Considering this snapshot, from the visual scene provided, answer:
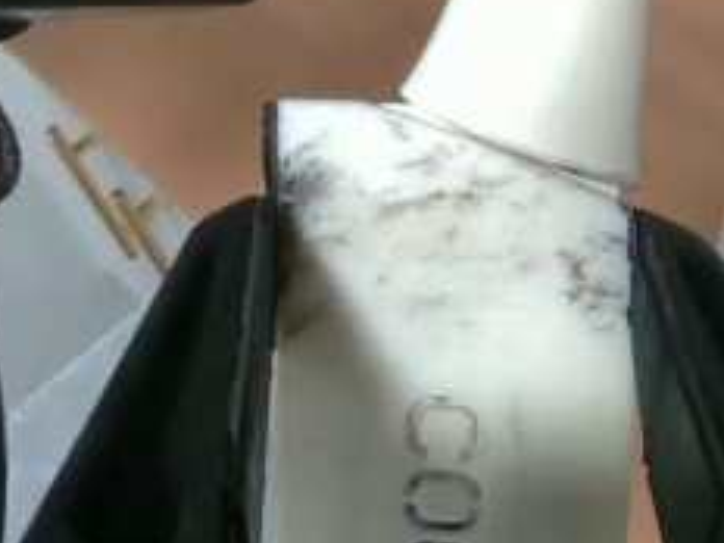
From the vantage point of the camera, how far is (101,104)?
0.595m

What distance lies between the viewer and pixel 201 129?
1.851 feet

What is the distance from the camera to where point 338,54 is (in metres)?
0.574

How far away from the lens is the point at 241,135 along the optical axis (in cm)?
55.4
